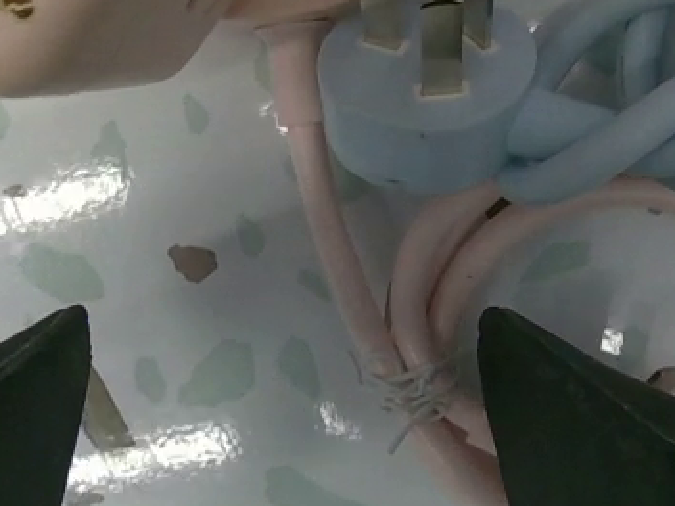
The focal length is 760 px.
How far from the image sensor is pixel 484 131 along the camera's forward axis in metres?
0.119

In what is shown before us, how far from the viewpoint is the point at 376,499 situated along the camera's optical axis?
178 mm

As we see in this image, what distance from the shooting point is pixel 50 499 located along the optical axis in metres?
0.122

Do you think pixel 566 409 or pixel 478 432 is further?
pixel 478 432

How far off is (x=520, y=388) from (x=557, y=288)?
0.040 meters

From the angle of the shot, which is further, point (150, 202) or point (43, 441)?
point (150, 202)

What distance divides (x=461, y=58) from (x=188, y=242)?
7.8cm

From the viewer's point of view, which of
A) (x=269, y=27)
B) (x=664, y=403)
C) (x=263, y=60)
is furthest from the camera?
(x=263, y=60)

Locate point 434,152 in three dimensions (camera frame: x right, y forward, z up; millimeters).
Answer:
(15, 121, 16)

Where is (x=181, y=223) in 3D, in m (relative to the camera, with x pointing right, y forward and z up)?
(-0.035, 0.167, 0.007)

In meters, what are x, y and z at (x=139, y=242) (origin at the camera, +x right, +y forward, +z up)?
(-0.045, 0.168, 0.002)

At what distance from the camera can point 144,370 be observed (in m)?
0.175

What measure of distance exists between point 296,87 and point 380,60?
20 mm

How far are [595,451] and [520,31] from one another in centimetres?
6.8

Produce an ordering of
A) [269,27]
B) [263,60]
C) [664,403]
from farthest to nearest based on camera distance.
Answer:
[263,60]
[269,27]
[664,403]

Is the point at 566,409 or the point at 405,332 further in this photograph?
the point at 405,332

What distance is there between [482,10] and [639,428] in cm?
6.6

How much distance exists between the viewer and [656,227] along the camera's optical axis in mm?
154

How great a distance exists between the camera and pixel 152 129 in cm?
16.2

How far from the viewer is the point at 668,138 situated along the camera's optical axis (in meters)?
0.114

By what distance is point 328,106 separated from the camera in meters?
0.126

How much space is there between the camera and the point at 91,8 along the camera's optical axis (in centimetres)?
7.6

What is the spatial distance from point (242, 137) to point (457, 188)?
5.4 centimetres
